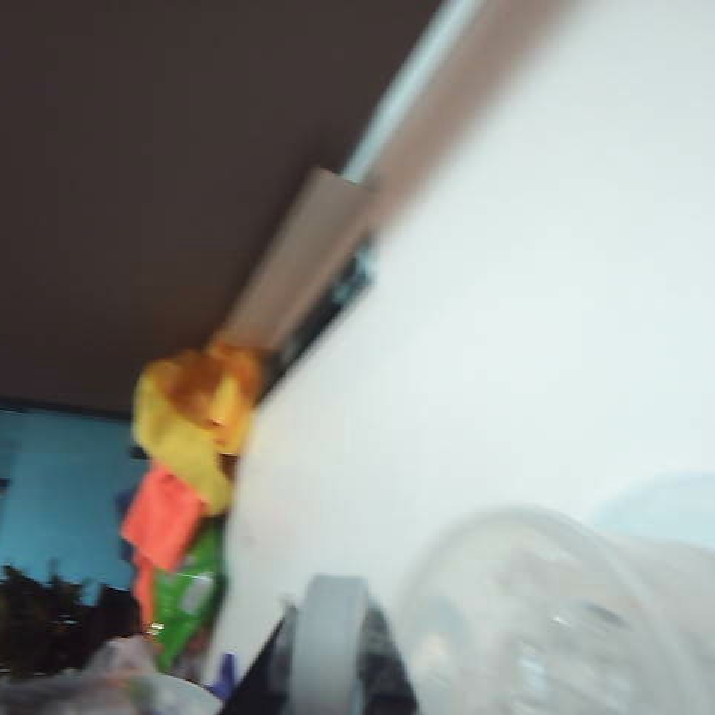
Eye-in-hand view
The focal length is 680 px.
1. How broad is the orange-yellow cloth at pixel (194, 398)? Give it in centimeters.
14
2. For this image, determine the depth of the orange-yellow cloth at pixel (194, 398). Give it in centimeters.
88
